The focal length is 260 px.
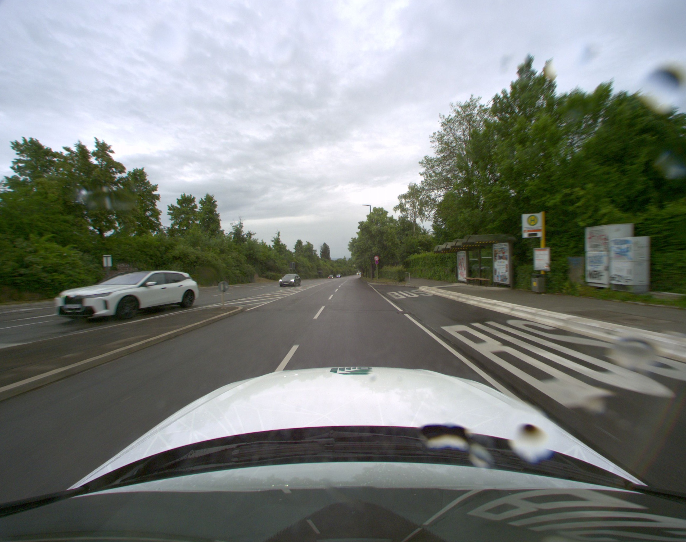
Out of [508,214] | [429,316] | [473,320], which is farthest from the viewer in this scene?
[508,214]

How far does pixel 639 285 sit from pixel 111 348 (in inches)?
529

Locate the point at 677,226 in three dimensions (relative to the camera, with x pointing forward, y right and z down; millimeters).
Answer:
(7134, 9164, -1173)

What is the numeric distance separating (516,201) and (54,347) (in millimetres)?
15164

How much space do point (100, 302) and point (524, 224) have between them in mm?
15243

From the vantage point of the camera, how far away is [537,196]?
1044cm

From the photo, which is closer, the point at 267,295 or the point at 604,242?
the point at 604,242

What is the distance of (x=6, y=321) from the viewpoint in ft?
28.4

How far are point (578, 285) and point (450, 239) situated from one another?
1649 cm

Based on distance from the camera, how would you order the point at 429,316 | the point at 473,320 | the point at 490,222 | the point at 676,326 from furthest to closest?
the point at 490,222 > the point at 429,316 > the point at 473,320 > the point at 676,326

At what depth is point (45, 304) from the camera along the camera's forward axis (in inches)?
542

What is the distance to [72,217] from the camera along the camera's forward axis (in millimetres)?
19682

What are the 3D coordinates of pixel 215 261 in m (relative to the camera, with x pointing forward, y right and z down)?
(32.60, -16.80, -1.02)

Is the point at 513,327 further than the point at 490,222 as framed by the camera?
No

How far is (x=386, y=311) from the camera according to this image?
958cm

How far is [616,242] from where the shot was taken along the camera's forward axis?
7.93m

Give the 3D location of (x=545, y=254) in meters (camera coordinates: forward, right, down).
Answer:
(11.71, 9.02, -0.66)

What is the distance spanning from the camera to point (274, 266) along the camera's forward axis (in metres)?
53.3

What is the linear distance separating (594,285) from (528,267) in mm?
2898

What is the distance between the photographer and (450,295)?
12.9 meters

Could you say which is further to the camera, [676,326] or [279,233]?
[279,233]

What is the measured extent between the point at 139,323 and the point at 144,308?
2973 mm

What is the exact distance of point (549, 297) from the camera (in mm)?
9095
